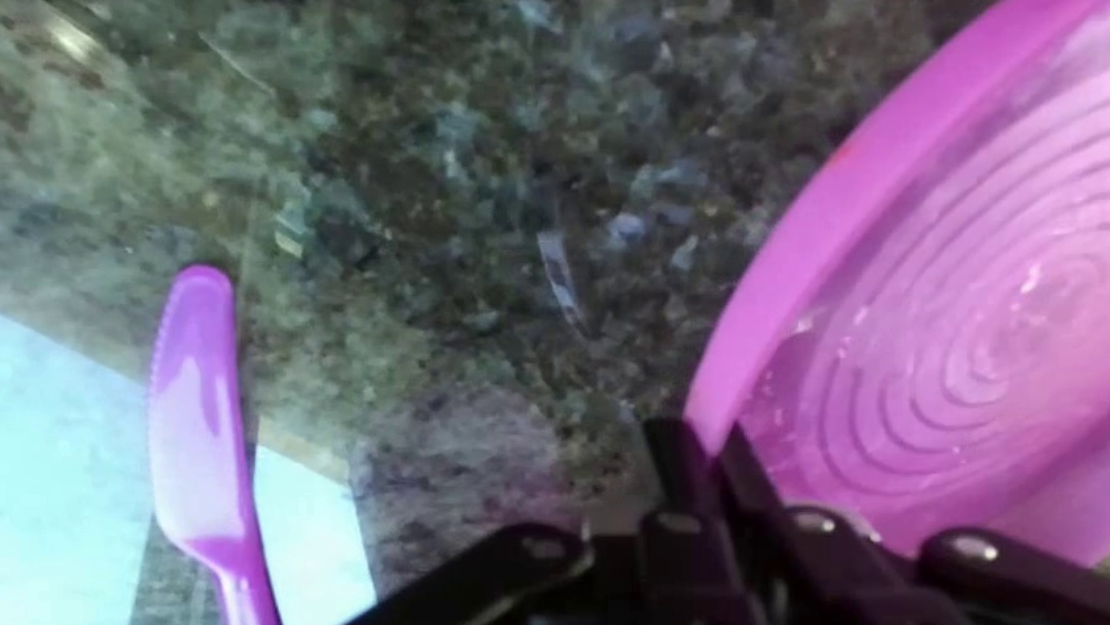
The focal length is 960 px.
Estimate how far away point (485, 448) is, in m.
0.24
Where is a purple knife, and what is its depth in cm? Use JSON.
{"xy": [201, 419], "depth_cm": 21.7}
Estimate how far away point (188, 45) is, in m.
0.17
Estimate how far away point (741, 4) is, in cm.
18.7
